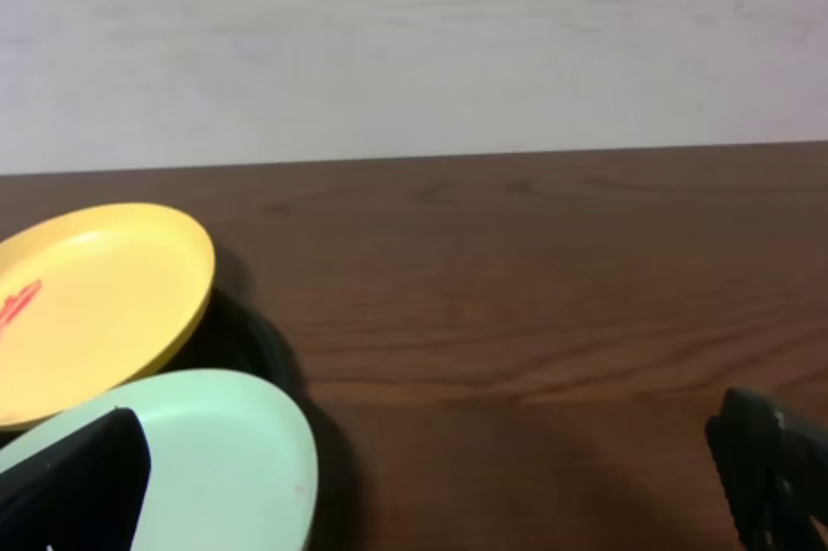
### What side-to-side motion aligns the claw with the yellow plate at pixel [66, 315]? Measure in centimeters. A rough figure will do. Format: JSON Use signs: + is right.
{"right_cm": -23}

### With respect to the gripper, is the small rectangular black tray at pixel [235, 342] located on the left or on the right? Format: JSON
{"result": "left"}

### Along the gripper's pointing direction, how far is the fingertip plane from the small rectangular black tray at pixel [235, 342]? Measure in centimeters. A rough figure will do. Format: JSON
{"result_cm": 24}

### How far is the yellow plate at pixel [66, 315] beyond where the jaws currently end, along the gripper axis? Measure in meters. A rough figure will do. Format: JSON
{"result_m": 0.25}

